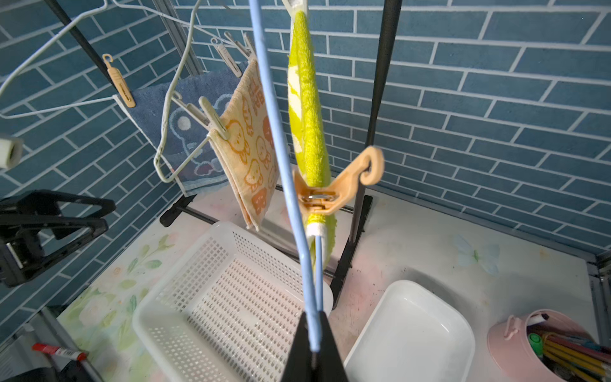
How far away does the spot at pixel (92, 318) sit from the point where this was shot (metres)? 0.544 m
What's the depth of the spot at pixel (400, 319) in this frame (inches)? 18.3 in
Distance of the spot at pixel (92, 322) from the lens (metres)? 0.538 m
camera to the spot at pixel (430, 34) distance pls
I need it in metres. 0.391 m
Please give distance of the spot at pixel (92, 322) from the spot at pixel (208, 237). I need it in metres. 0.361 m
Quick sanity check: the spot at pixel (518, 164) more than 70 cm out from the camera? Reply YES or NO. NO
